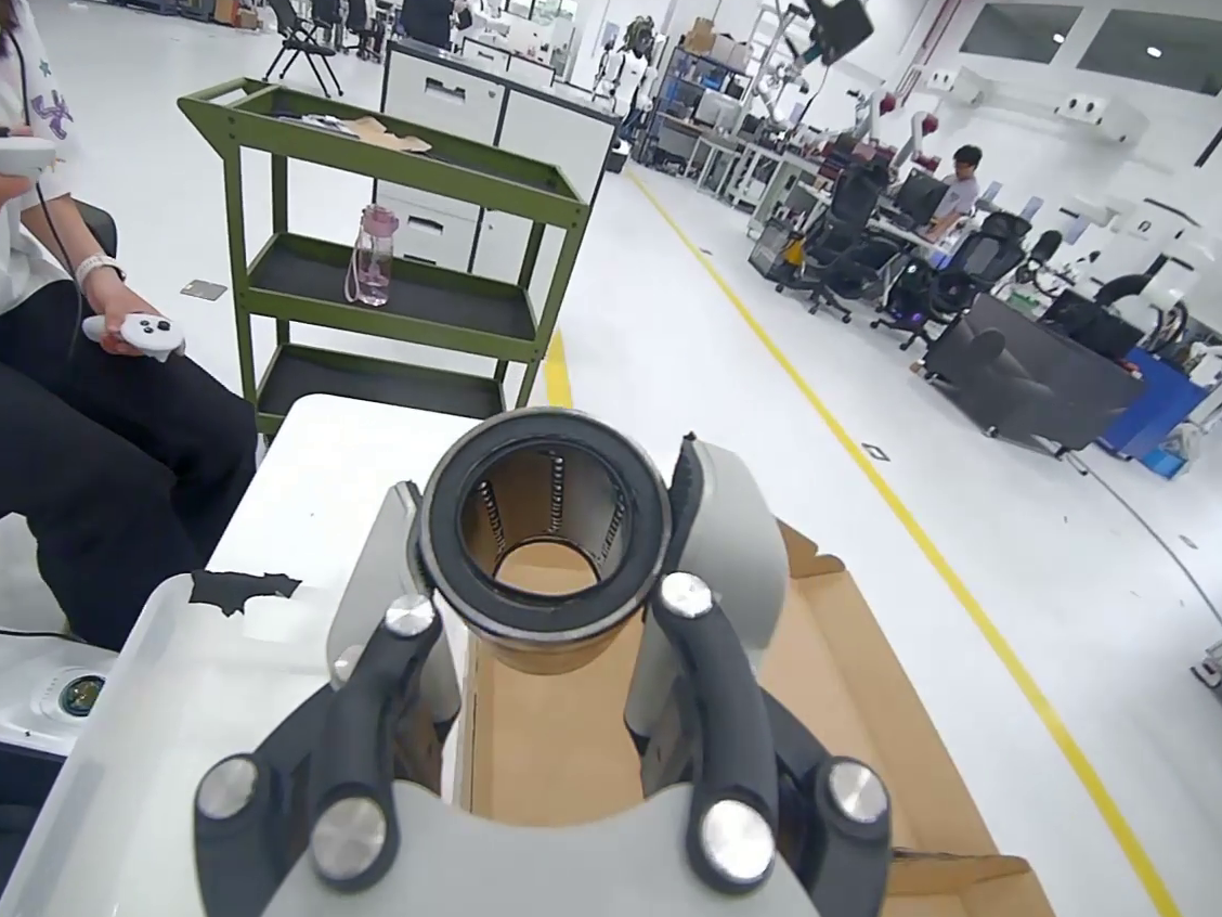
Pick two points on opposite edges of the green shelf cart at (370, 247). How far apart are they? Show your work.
Physical size ≈ 67.9 cm
Edges: (229, 258), (583, 231)
Size in pixels = √((583 − 229)² + (258 − 231)²) = 355 px
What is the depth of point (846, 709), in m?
0.50
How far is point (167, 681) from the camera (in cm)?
35.8
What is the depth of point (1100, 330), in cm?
253.0
